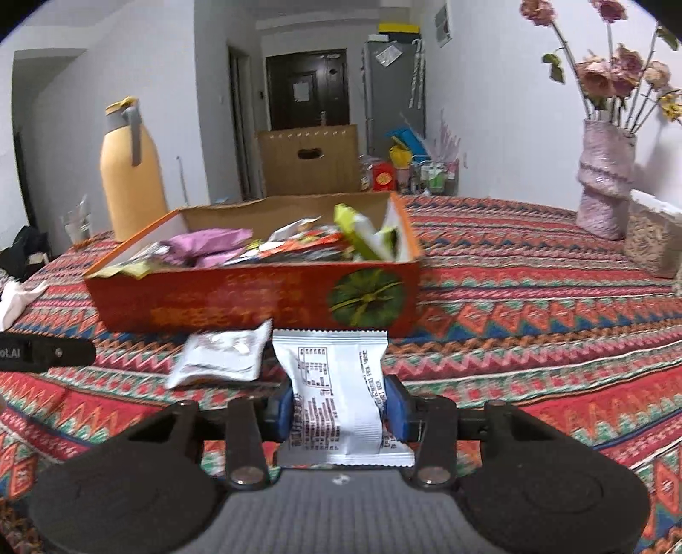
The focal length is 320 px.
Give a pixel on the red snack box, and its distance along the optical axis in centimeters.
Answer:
[255,302], 24.6 centimeters

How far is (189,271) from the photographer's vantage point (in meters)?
0.230

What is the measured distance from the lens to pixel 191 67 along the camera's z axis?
192.9cm

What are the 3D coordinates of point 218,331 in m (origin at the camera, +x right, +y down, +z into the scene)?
(-0.111, 0.022, 0.269)

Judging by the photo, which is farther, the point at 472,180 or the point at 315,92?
the point at 315,92

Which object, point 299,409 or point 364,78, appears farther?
point 364,78

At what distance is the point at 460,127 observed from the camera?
1665mm

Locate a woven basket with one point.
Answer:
(652, 243)

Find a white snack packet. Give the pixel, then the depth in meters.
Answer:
(337, 391), 0.138 meters

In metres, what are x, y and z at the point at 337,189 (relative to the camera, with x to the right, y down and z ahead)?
(-0.017, -0.457, 1.173)

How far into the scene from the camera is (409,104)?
2507 millimetres

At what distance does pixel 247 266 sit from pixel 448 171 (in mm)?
2006

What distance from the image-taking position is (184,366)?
0.224 m

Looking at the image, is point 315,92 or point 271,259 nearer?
point 271,259

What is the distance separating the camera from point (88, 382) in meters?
0.217

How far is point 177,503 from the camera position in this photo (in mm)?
43

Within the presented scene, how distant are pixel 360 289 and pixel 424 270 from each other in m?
0.154

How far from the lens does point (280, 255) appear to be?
24.1cm

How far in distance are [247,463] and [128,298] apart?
0.876 feet

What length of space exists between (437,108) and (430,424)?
2.702 m
